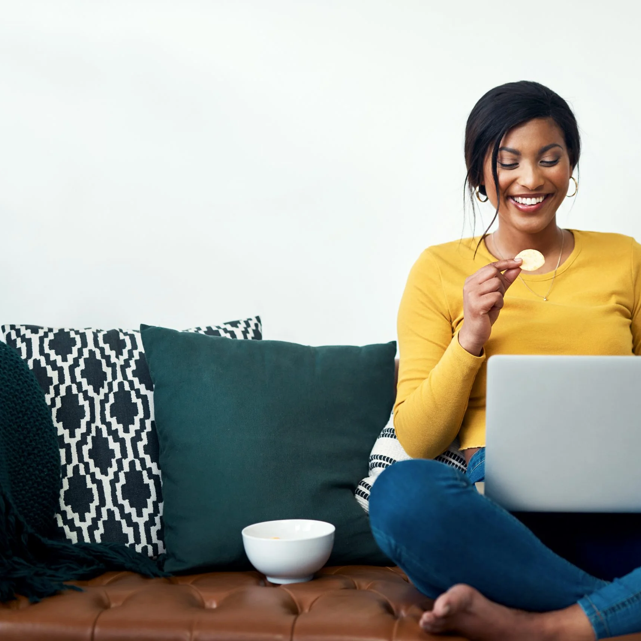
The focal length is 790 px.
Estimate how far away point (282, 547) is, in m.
1.338
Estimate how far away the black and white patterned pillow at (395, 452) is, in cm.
151.8
